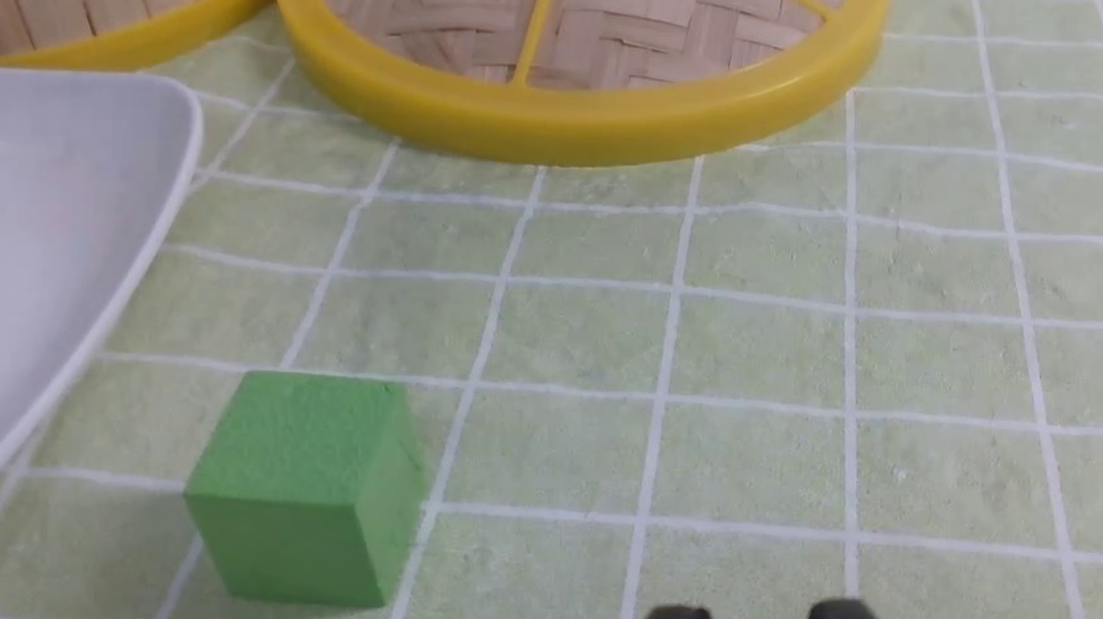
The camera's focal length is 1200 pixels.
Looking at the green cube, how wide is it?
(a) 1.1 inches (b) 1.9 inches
b
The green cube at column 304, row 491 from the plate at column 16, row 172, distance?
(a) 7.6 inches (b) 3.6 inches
a
